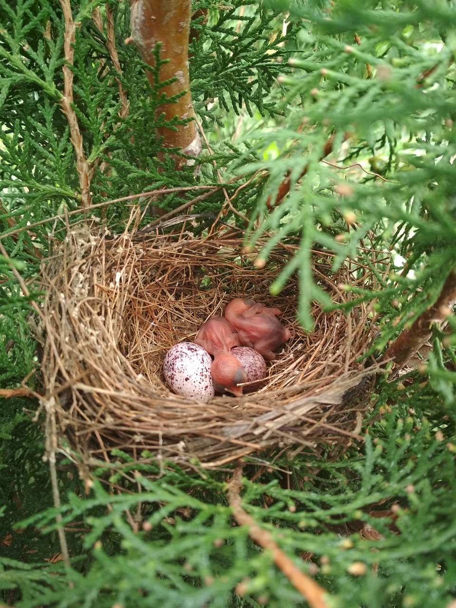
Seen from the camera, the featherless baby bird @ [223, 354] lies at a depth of twenty centimetres.
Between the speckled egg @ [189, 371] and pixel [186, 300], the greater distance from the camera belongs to pixel [186, 300].
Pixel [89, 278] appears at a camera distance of eighteen centimetres.
